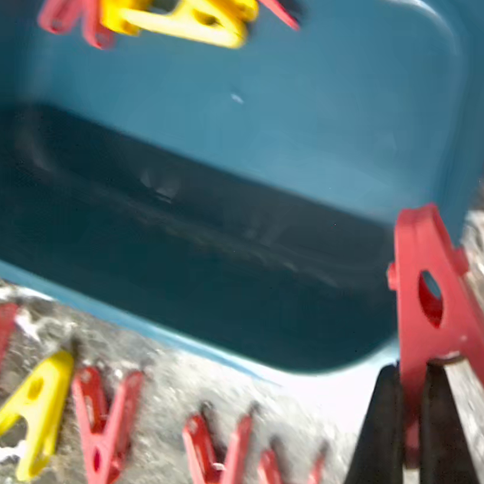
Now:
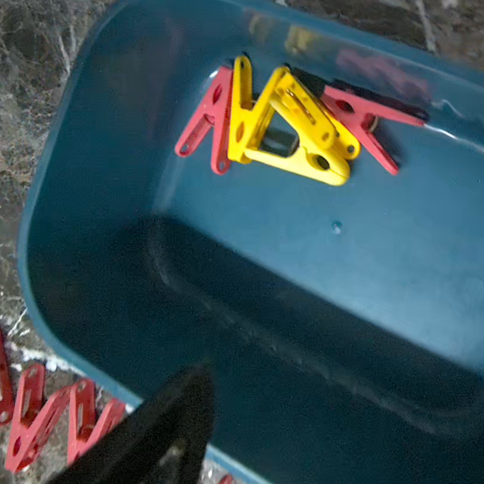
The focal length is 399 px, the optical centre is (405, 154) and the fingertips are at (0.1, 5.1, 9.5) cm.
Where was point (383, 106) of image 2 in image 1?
out of view
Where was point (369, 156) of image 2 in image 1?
[268, 15]
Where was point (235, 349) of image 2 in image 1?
[131, 231]
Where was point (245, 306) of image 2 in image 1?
[140, 190]
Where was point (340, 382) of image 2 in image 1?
[247, 251]
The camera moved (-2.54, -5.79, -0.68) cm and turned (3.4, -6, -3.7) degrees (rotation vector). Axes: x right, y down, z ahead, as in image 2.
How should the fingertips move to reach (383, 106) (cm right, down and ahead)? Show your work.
Same point in image 1: out of view, so can't triangulate
Depth ≈ 20.6 cm
Right of the camera ≈ -1.1 cm
Down from the camera ≈ -2.3 cm
From the fingertips = (right, down, depth) - fingertips = (-1.1, -2.3, 20.6) - (0.1, 5.1, 9.5) = (-1.2, -7.4, 11.1) cm
Between the fingers? no
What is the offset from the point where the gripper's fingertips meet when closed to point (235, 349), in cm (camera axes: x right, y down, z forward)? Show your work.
Same point in image 1: (131, 231)
Lens distortion: small
Corrected for the turn = (131, 231) rotated by (-3.4, 6, 3.7) degrees = (181, 234)
Parallax in y = 234 - 349 = -115 px
Pixels from centre = 234 - 154 = 80 px
Depth = (focal length * move down - pixels from centre * move ahead) / parallax = (399 * (-5.79) - 80 * (-0.68)) / (-115) = (-2310.21 - (-54.4)) / (-115) = -2255.81 / (-115) = 19.6 cm
Right of the camera ≈ -8.4 cm
Down from the camera ≈ 9.0 cm
From the fingertips = (right, down, depth) - fingertips = (-8.4, 9.0, 19.6) - (0.1, 5.1, 9.5) = (-8.5, 3.9, 10.1) cm
Between the fingers? no
